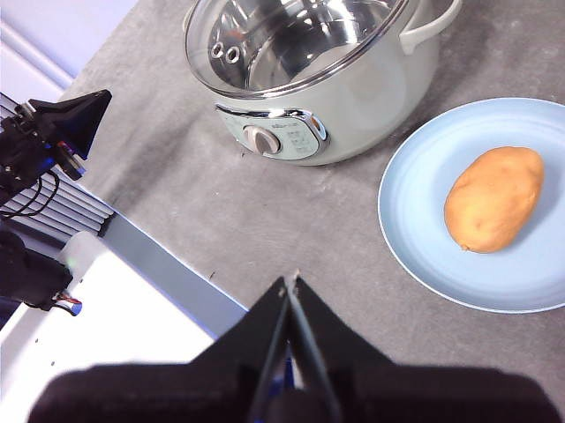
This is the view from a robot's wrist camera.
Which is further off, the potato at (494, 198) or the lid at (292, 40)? The lid
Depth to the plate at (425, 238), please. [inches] 14.5in
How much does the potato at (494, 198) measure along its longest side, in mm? 95mm
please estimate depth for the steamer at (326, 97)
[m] 0.344m
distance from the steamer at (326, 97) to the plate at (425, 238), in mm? 158mm
